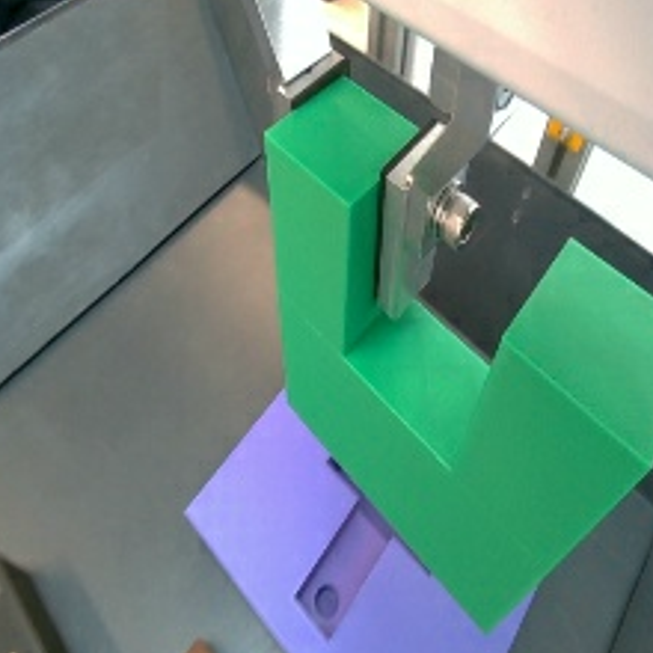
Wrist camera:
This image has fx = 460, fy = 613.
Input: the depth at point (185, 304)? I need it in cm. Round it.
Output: 51cm from the camera.
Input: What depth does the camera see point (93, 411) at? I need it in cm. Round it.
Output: Its depth is about 46cm.
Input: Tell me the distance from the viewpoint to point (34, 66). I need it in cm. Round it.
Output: Close to 49cm.
